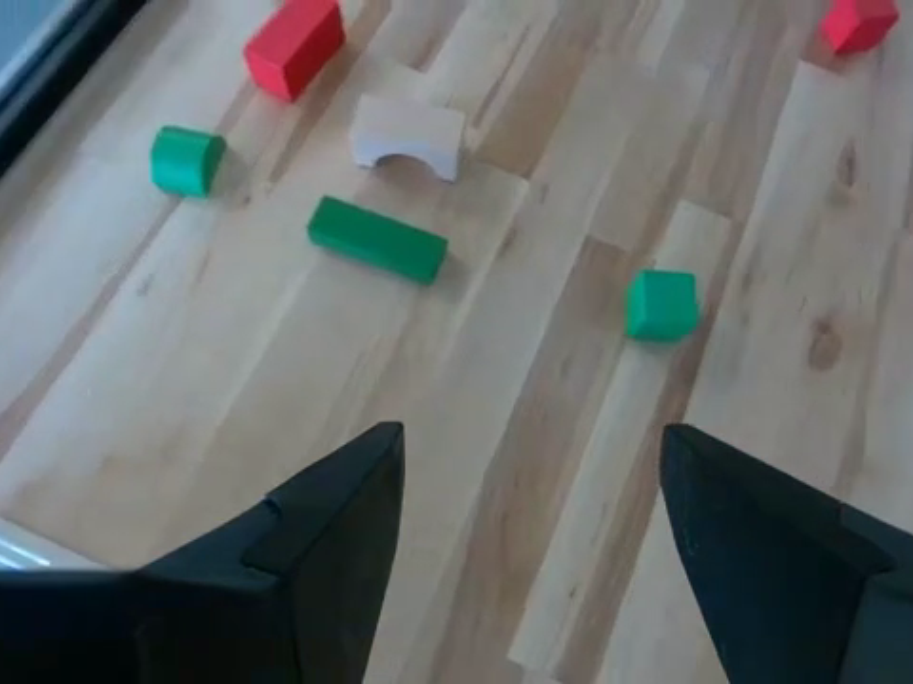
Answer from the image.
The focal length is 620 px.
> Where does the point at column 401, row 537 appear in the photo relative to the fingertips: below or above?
The point at column 401, row 537 appears below the fingertips in the photo.
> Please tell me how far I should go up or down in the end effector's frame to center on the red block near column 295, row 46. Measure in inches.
The gripper should go 3.9 inches up.
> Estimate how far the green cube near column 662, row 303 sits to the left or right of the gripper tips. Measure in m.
0.082 meters to the right, roughly.
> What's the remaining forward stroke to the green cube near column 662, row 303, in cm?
Approximately 22.0 centimeters.
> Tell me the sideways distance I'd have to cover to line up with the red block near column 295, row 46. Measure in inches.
Estimate: 4.9 inches to the left.
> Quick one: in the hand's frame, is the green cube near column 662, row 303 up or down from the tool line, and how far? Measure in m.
The gripper should go 0.034 meters down.
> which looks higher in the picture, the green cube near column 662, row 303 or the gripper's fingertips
In the picture, the green cube near column 662, row 303 appears higher than the gripper's fingertips.
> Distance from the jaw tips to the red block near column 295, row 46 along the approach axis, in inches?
11.9 inches forward.
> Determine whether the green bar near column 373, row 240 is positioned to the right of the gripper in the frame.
No
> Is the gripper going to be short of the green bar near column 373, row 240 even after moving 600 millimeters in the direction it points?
No
